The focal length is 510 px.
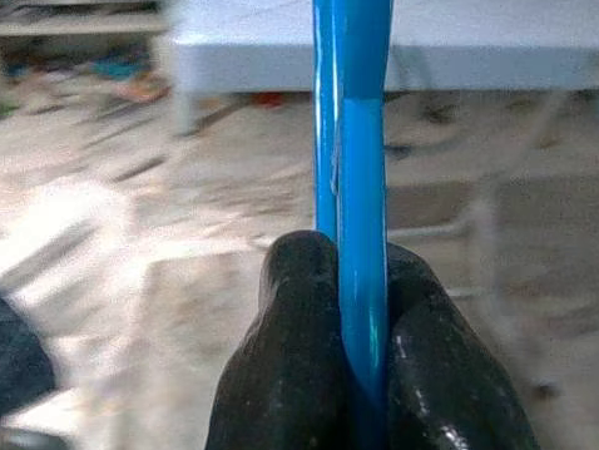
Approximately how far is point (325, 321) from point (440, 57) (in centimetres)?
44.6

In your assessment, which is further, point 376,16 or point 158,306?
point 158,306

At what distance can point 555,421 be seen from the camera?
92.7 cm

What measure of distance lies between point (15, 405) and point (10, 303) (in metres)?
0.074

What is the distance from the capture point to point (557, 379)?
3.301 ft

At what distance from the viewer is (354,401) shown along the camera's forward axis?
2.50 inches

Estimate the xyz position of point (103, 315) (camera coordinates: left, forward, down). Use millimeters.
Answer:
(439, 1156, 203)

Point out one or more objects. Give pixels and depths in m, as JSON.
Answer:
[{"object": "blue bar", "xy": [357, 123], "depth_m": 0.076}]

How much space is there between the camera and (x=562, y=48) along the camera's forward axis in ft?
1.590

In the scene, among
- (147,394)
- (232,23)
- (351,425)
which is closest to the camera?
(351,425)

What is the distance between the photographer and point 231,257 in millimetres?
1321

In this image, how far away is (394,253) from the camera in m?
0.080

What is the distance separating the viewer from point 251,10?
21.36 inches

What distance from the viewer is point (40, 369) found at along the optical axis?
0.393m

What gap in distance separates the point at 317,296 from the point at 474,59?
459 mm

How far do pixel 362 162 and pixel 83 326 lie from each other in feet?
3.881

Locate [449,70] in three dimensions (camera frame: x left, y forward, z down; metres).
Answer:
(-0.138, 0.467, -0.142)

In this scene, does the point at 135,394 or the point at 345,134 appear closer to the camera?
the point at 345,134
